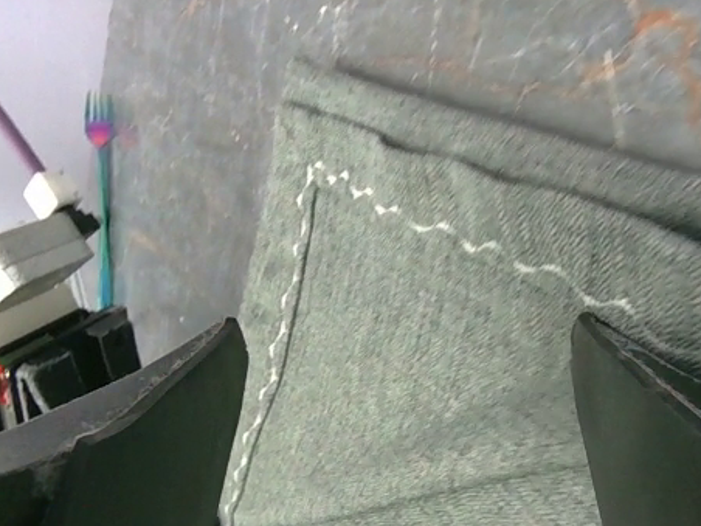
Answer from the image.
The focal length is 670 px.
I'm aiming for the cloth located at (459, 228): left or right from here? With the gripper as reference, the cloth located at (459, 228) sits to the right.
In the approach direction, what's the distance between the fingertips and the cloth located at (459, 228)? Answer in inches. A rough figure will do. Along where the gripper points, the separation between its tips and the cloth located at (459, 228) is 2 in.
